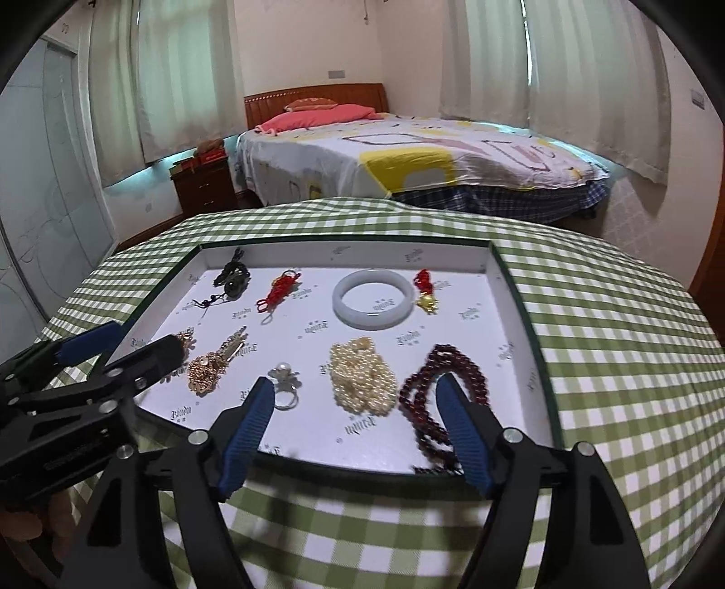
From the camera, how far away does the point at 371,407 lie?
0.160 m

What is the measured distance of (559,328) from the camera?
0.196m

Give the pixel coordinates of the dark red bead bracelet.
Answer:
(431, 367)

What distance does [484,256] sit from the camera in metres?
0.247

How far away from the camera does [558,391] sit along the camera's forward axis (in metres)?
0.153

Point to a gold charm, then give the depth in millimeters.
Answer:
(426,299), 229 millimeters

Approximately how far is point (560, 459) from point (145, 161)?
2.595 meters

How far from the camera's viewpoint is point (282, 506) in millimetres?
121

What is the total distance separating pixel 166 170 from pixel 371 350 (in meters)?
2.566

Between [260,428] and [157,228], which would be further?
[157,228]

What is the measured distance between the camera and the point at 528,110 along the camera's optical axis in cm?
110.0

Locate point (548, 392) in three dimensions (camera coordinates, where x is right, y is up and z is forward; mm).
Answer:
(109, -45, 123)

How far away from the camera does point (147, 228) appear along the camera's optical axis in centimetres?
195.0

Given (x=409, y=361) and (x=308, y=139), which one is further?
(x=308, y=139)

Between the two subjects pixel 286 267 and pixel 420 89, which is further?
pixel 420 89

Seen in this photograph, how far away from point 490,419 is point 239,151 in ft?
7.753

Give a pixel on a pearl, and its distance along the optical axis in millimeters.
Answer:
[285, 385], 183 millimeters

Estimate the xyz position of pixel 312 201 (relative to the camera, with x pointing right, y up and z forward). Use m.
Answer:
(-0.072, 0.196, 0.468)

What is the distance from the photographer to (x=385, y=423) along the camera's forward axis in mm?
156

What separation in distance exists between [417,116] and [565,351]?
8.517ft
